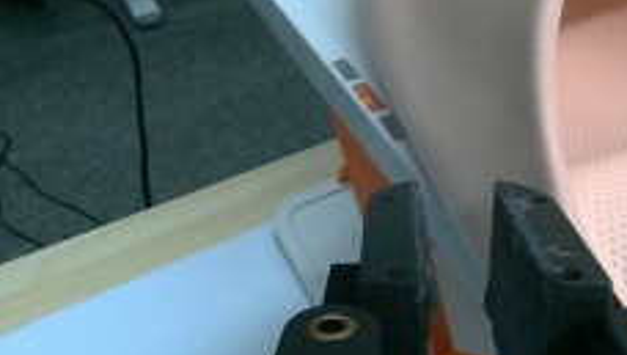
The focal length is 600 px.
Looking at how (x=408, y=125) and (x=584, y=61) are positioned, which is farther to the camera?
(x=584, y=61)

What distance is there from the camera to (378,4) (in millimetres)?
176

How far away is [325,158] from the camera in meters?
0.41

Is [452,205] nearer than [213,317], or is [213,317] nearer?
[452,205]

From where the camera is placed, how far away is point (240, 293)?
0.32 meters

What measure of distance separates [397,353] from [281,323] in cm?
24.0

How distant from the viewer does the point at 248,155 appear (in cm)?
132.1

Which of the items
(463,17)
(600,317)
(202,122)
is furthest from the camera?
(202,122)

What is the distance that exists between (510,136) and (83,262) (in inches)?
12.06

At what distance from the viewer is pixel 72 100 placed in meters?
1.44

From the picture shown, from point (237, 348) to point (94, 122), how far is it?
1192mm

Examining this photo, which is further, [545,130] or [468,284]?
[468,284]

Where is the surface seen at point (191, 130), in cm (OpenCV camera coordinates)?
(-26.1, -10.2, 136.9)

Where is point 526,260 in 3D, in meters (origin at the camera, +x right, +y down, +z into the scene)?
(0.030, 0.012, 0.081)

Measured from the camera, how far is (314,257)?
0.33 metres

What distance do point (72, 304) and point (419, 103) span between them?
0.26 metres

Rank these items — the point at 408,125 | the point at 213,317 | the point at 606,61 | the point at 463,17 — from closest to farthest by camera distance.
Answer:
the point at 463,17, the point at 408,125, the point at 606,61, the point at 213,317

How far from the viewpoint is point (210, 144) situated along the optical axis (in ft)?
4.41

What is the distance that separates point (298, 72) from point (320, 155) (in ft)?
3.62

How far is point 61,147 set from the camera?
1.35m

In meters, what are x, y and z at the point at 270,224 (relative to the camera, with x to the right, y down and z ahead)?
(-0.023, 0.027, 0.354)

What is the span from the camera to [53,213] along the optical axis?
1.23 meters

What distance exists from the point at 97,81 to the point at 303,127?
0.50 metres
